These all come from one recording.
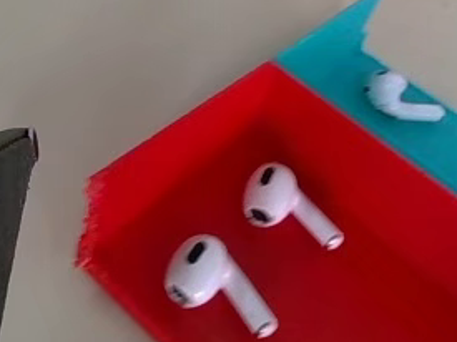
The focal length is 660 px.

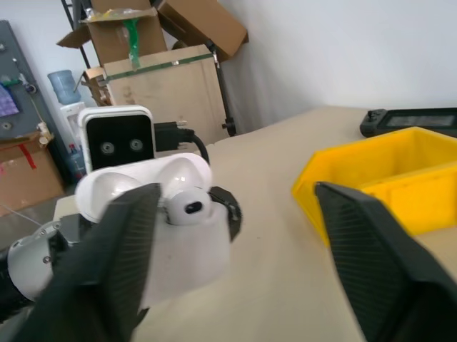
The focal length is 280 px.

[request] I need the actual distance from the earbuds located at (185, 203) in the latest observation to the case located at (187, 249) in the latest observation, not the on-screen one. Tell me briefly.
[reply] Close to 1.9 centimeters.
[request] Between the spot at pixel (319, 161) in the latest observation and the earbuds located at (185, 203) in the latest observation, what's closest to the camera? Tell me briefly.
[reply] Closer: the earbuds located at (185, 203) in the latest observation
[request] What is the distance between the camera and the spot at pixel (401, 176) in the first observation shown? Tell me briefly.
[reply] 19.2 centimeters, roughly.
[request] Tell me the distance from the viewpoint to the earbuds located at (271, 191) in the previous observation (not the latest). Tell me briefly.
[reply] Looks like 19.2 centimeters.
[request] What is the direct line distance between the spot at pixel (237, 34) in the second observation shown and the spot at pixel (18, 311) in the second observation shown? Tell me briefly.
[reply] ~111.0 centimeters
